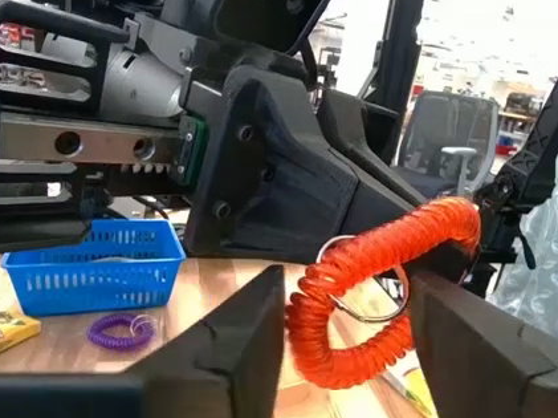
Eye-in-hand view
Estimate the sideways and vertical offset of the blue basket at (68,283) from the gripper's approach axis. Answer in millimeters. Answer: In gripper coordinates, pointing the fingers straight at the blue basket at (68,283) calls for a shift of 226 mm to the left and 130 mm down.
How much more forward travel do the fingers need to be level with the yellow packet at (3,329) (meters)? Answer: 0.192 m ahead.
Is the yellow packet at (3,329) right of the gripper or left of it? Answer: Left!
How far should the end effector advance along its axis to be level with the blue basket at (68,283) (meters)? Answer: 0.243 m or so.
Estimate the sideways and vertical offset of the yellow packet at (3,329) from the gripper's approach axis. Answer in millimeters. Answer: You'd move 255 mm to the left and 145 mm down.
